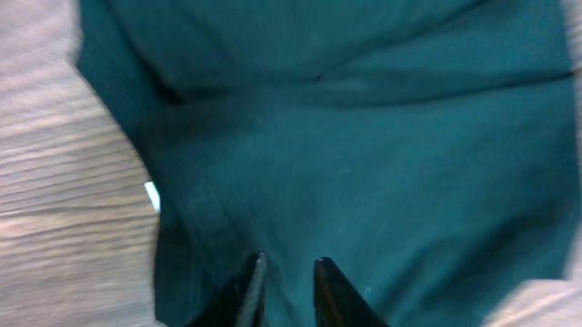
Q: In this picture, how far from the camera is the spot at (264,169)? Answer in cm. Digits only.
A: 17.9
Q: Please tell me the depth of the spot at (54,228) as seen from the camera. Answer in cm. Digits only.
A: 17.0
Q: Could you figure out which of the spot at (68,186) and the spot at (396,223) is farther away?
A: spot at (396,223)
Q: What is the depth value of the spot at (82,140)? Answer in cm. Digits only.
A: 16.6
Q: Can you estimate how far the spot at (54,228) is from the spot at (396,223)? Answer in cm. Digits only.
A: 21.5
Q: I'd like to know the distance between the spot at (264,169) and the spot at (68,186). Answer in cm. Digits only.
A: 11.3
